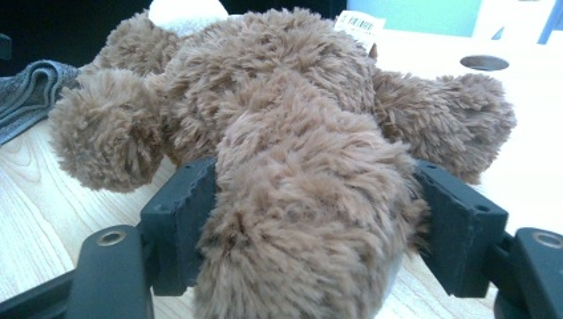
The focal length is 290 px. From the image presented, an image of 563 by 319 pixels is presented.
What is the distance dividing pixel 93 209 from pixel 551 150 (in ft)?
1.15

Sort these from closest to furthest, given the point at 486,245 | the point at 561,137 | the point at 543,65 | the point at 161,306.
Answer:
the point at 486,245, the point at 161,306, the point at 561,137, the point at 543,65

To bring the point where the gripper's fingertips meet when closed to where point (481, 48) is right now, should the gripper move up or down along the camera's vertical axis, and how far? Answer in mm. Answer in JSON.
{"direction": "up", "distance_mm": 153}

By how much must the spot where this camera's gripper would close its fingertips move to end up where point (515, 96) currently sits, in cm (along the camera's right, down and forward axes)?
(21.9, -6.8, 16.5)

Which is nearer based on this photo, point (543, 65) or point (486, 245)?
point (486, 245)

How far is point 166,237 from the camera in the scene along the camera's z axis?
0.221 ft

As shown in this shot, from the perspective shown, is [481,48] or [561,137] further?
[481,48]

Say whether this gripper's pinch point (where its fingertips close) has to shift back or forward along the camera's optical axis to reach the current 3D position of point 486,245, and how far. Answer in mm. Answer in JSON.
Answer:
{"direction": "back", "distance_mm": 44}

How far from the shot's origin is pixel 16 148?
31.1 centimetres

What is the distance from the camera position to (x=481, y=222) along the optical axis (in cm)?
6.8

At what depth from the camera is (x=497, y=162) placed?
0.690 ft

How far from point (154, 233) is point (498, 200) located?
0.679 ft

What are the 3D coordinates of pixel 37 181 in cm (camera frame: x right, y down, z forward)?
(-21.9, 2.0, 25.8)

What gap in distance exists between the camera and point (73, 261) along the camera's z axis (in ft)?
0.61

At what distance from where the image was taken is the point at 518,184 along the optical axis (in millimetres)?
193

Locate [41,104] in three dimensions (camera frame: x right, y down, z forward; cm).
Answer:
(-29.4, -6.8, 35.2)

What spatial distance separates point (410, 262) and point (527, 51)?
0.36 metres

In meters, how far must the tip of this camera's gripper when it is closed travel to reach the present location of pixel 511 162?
0.19

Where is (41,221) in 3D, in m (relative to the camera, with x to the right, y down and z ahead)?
(-0.182, 0.047, 0.218)

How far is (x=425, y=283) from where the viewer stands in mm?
150

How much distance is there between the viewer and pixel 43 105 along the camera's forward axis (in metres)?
0.35

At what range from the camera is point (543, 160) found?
20.8 centimetres

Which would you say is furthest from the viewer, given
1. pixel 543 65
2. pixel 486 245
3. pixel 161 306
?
pixel 543 65

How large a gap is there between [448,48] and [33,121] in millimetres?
539

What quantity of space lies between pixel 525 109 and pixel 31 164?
47.0 cm

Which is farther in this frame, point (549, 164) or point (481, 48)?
point (481, 48)

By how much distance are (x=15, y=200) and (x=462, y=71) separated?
0.47 metres
